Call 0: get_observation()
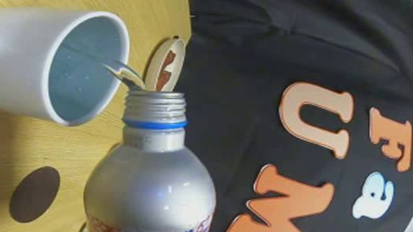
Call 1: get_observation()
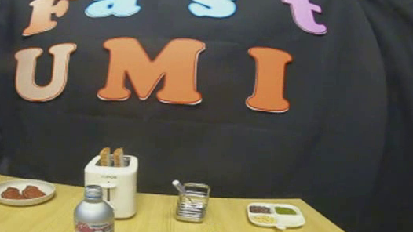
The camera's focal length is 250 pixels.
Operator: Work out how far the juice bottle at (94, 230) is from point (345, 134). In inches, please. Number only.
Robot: 38.5
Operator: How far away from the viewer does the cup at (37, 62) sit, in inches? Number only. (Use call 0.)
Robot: 3.3
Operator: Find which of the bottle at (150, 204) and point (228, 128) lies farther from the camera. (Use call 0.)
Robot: point (228, 128)
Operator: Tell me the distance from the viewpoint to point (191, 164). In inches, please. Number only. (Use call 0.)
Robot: 4.3
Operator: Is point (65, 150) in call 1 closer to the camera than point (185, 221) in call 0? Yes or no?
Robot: No
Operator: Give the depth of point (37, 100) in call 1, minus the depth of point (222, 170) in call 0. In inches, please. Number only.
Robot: 6.0
